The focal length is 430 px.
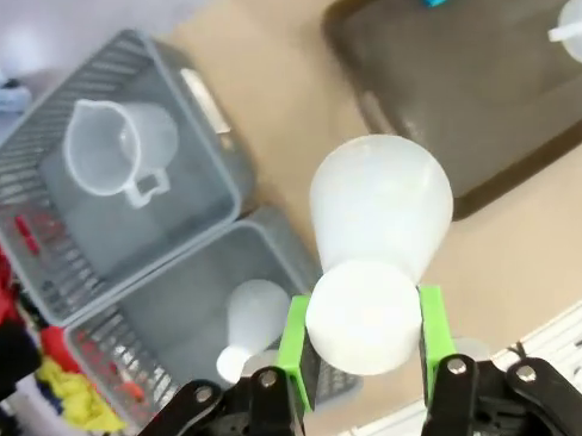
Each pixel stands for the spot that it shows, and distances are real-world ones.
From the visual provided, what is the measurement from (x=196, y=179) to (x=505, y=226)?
1.279ft

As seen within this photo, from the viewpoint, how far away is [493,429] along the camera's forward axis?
0.095m

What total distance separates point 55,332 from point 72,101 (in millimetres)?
1384

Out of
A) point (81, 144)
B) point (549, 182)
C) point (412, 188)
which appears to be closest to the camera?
point (412, 188)

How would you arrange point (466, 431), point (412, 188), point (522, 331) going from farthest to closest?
point (522, 331) → point (412, 188) → point (466, 431)

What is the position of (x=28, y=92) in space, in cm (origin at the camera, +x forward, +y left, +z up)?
(135.3, 98.3, 44.8)

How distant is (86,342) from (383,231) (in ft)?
1.586

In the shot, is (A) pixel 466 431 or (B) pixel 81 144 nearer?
(A) pixel 466 431

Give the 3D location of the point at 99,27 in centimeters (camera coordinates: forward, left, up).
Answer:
(138.1, 71.7, 68.4)

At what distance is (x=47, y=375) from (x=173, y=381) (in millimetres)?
1270

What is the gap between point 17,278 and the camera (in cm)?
148.5

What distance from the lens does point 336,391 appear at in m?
0.448

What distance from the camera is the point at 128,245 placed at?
56.5 centimetres

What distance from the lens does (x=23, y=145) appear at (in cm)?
47.1

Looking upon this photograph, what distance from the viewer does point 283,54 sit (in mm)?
481

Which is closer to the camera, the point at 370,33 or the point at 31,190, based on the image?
the point at 370,33

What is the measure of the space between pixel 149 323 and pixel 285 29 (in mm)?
436

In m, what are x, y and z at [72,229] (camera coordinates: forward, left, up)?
(0.574, 0.317, -0.019)

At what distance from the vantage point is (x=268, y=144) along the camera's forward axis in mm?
512

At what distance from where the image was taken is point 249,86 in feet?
1.631

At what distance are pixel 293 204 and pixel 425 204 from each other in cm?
34.1

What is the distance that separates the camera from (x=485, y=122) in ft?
1.516

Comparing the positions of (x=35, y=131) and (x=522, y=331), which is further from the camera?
(x=522, y=331)
